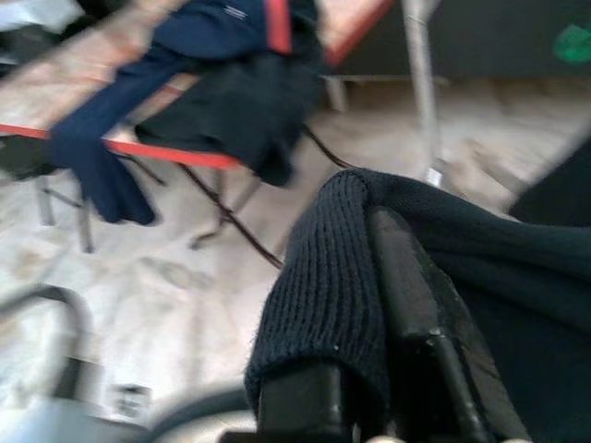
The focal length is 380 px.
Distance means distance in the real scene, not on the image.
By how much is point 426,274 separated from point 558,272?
5.9 centimetres

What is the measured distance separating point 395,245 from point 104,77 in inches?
29.76

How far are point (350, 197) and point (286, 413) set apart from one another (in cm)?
4.3

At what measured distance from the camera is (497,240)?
98mm

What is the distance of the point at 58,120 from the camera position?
587mm

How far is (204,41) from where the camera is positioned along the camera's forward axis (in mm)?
512

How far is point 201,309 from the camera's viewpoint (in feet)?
3.624

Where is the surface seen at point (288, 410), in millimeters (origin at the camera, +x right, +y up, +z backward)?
(-2, -32, -61)

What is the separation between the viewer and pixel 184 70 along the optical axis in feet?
1.864

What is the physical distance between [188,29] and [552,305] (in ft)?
1.854

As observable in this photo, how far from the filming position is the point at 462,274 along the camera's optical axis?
10.2 cm

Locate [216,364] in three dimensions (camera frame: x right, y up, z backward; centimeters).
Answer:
(-21.3, -39.2, -96.7)

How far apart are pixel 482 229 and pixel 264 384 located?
0.068m

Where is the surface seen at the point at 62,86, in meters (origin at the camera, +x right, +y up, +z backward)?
(-0.464, 0.252, -0.726)

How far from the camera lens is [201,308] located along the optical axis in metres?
1.107

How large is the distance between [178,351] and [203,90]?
0.798 meters

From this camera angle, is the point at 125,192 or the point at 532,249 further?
the point at 125,192

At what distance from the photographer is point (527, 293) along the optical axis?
0.100 metres

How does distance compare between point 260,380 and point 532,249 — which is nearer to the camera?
point 260,380

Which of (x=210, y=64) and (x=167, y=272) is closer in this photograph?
(x=210, y=64)

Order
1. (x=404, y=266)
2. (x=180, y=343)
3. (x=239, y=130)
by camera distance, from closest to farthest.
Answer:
(x=404, y=266), (x=239, y=130), (x=180, y=343)

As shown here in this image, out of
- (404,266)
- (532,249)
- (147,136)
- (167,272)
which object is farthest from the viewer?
(167,272)

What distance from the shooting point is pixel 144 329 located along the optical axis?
1.123 metres
